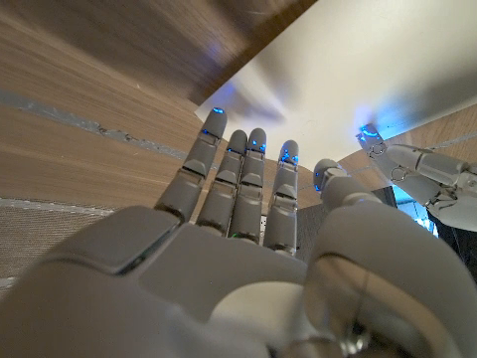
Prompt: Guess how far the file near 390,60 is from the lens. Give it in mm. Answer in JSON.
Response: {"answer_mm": 168}

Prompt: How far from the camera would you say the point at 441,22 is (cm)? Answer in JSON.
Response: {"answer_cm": 14.1}

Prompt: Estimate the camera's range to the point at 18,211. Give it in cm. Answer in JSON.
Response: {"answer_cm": 39.7}

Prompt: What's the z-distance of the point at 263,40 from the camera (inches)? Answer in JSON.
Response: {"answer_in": 6.0}

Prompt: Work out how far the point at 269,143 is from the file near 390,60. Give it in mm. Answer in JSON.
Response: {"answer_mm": 142}

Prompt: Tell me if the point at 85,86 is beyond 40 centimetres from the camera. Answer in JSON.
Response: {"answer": false}

